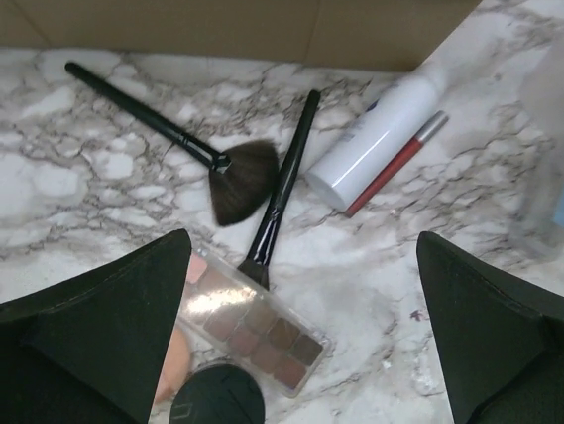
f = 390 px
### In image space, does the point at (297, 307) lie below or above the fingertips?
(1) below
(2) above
1

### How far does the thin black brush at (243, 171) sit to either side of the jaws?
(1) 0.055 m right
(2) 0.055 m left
2

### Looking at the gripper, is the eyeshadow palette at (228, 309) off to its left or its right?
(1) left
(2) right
1

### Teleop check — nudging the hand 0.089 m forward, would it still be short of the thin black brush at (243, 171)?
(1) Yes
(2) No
1

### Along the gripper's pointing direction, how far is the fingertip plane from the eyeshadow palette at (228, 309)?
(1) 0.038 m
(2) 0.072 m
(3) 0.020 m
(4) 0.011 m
1

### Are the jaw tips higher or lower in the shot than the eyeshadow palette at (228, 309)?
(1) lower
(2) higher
2

